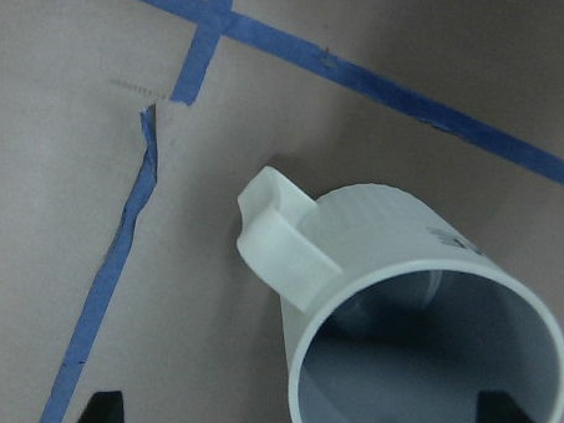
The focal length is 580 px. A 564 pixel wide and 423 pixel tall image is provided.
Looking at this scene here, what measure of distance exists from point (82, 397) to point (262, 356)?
0.290ft

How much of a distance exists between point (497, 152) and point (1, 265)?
0.22 meters

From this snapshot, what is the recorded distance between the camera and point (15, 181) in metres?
0.24

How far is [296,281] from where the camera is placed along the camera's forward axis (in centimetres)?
17.2

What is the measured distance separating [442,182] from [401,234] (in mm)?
80

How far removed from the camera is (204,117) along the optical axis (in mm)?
238

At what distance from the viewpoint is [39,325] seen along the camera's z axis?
0.26m

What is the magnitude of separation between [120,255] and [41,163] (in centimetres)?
5.2

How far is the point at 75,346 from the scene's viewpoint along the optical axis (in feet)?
0.87

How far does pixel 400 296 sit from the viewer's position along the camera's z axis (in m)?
0.26

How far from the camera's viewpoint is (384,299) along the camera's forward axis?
26.4cm

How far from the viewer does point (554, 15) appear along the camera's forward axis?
23.6 cm

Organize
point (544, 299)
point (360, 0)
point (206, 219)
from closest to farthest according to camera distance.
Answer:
point (360, 0) < point (206, 219) < point (544, 299)

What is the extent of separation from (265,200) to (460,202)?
0.09 m

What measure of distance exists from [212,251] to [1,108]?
0.350ft

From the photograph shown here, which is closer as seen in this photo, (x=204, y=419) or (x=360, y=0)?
(x=360, y=0)

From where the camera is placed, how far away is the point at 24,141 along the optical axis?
23.6 centimetres

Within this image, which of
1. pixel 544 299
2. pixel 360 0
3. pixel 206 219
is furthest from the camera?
pixel 544 299

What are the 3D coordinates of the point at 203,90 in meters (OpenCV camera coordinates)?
(-0.032, -0.050, 0.235)

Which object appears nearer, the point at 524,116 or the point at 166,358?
the point at 524,116

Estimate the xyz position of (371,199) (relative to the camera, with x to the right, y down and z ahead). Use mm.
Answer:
(35, -5, 226)

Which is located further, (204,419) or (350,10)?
(204,419)

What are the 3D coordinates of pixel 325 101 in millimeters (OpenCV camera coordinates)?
(18, -46, 240)
